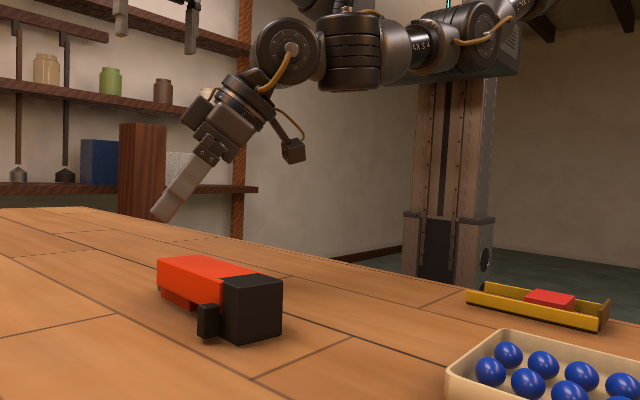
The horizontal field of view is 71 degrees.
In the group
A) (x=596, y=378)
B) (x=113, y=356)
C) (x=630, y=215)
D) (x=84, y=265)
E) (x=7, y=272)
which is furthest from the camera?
(x=630, y=215)

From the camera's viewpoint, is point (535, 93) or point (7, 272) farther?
point (535, 93)

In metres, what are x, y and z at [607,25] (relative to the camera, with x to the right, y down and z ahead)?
(3.660, -2.221, 5.737)

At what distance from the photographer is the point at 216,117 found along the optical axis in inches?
17.91

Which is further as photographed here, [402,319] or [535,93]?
[535,93]

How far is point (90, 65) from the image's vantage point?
2761 millimetres

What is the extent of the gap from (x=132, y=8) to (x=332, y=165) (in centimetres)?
249.7

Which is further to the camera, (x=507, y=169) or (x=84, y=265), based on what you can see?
(x=507, y=169)

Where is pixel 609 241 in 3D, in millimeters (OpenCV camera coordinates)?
(3701, 531, 5762)

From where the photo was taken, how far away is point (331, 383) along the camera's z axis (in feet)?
1.00

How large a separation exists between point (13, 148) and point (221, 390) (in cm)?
276.8

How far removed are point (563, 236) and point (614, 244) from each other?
23.07 inches

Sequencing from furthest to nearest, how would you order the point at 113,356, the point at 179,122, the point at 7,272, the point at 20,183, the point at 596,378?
the point at 179,122
the point at 20,183
the point at 7,272
the point at 113,356
the point at 596,378

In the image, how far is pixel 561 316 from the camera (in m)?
0.45

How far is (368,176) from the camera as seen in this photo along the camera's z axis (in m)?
5.20

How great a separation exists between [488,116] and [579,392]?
963mm

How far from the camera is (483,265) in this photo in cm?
115.1

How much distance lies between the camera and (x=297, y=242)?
171.30 inches

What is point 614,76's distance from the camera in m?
5.70

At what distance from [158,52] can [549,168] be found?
530.5 centimetres

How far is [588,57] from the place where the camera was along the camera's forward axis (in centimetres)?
587.7

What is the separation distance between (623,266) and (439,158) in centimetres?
578.2

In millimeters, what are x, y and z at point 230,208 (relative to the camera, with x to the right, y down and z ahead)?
(-732, 70, 3687)
